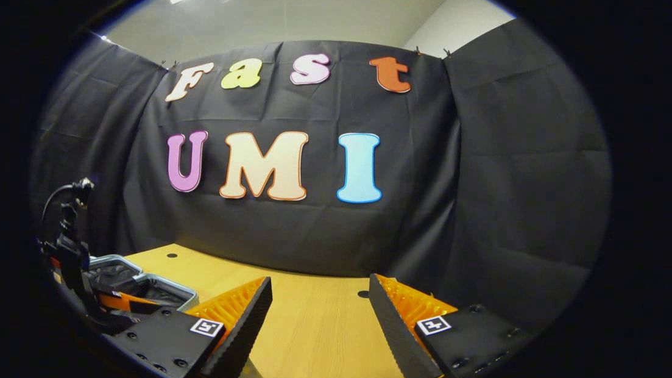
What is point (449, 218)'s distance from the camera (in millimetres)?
760

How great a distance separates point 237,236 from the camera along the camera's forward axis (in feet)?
2.294

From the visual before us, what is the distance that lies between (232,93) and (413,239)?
111.8cm

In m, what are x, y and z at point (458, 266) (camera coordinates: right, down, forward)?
(0.538, 0.371, 0.662)

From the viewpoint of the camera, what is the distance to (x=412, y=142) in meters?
0.748

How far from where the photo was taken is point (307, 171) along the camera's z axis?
0.725m

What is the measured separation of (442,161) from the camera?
76.9 cm

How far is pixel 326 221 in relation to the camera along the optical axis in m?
0.719

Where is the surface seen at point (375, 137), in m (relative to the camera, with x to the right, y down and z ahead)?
(0.161, -0.234, 0.748)

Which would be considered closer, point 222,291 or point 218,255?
point 222,291

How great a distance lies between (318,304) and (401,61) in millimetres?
1261

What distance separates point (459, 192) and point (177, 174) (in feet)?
4.177

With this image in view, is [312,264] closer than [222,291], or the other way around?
[222,291]

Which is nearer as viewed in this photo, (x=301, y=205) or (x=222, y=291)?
(x=222, y=291)

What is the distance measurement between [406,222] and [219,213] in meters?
0.767

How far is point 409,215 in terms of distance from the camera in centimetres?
74.8

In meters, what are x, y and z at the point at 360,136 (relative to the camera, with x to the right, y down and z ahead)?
(0.099, -0.237, 0.745)

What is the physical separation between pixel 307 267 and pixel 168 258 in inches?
25.28

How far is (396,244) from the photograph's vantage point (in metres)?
0.747

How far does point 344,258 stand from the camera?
722 mm

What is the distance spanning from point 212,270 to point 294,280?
0.333m
